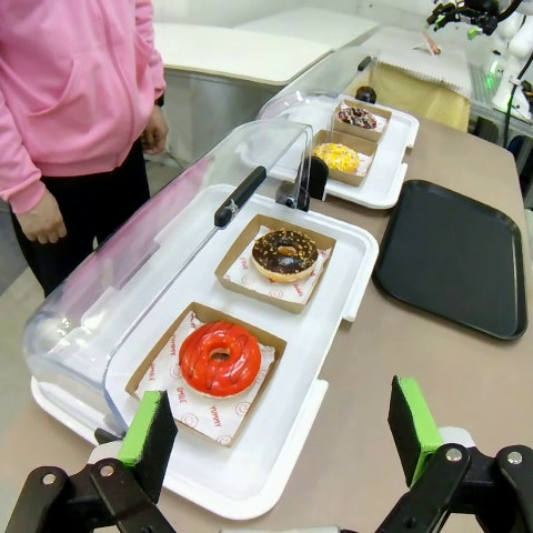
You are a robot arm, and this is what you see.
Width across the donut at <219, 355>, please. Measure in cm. That'd be about 9.1 cm.
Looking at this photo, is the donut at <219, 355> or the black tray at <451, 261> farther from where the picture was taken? The black tray sits farther back.
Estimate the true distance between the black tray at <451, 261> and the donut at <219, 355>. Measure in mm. My estimate is 422 mm.
